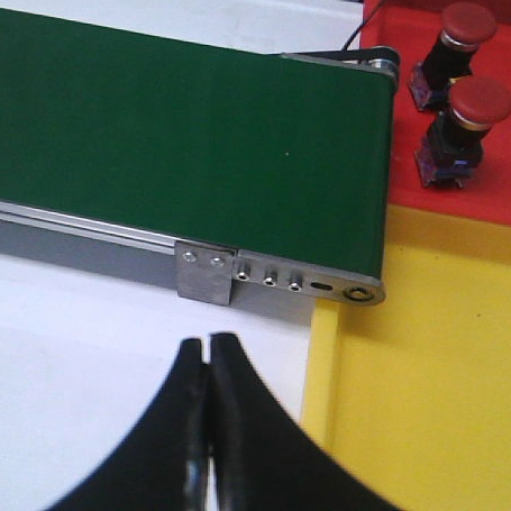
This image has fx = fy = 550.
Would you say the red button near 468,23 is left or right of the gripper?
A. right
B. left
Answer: A. right
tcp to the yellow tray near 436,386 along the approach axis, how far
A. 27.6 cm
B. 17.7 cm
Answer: B. 17.7 cm
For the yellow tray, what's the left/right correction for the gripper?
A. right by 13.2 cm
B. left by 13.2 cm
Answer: A. right by 13.2 cm
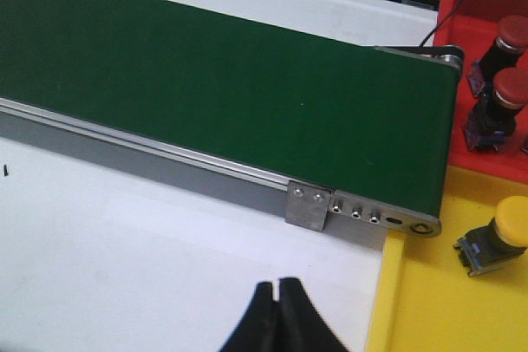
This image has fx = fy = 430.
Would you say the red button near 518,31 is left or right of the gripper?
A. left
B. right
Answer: B. right
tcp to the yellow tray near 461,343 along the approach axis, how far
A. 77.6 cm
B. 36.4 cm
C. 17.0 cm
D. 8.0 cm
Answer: C. 17.0 cm
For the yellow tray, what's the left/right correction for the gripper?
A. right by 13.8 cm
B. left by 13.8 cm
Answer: A. right by 13.8 cm
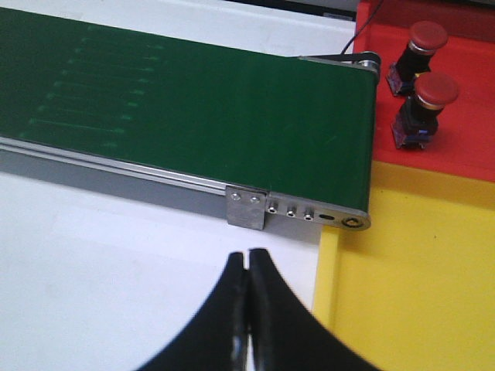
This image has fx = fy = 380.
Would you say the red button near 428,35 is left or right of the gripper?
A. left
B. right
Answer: B. right
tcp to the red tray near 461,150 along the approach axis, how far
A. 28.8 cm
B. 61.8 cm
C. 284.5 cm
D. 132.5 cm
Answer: A. 28.8 cm
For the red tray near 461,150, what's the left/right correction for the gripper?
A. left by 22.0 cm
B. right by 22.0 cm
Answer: B. right by 22.0 cm
